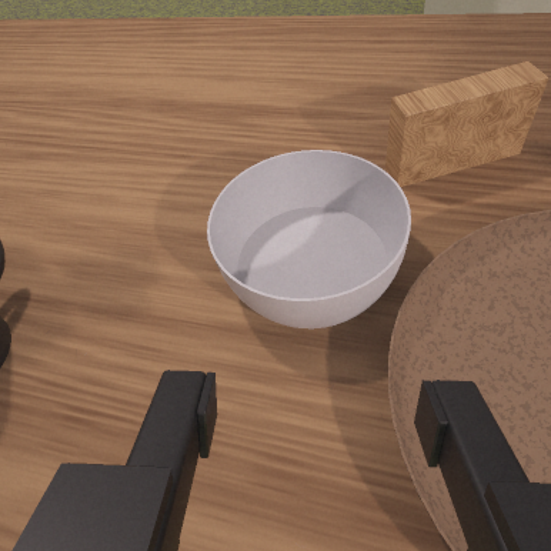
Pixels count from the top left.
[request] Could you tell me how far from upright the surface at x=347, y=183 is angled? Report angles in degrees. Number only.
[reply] 10
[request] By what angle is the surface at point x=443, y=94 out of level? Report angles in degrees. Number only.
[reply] 0
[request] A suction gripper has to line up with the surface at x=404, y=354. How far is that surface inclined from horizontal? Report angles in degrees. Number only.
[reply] 43
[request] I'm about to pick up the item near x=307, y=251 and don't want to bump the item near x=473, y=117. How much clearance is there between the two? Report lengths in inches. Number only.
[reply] 1.5
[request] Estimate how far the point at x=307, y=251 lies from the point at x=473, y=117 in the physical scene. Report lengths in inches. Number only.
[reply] 6.2
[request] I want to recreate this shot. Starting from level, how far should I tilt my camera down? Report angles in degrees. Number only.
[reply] 54
